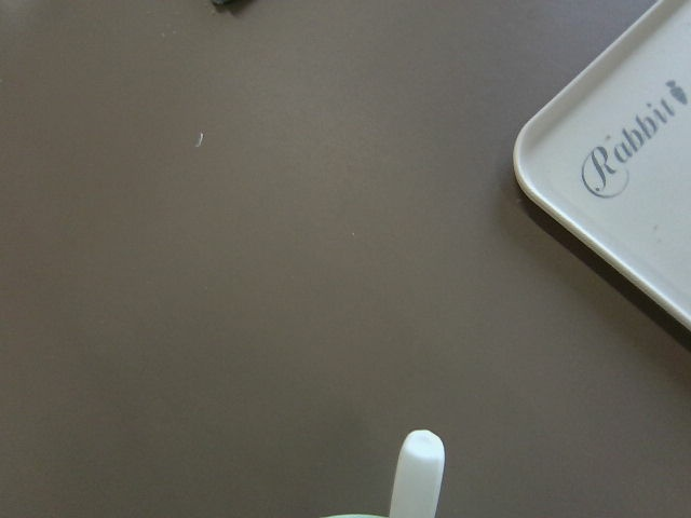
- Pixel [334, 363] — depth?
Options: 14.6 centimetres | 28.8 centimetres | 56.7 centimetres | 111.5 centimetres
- 28.8 centimetres
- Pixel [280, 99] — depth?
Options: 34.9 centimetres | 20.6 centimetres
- 34.9 centimetres
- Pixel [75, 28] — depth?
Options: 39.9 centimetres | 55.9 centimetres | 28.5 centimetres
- 39.9 centimetres
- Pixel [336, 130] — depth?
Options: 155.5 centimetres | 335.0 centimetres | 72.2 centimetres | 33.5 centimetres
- 33.5 centimetres
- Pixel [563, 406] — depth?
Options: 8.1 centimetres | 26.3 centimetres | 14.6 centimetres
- 26.3 centimetres
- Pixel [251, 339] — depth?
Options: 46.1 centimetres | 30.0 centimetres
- 30.0 centimetres
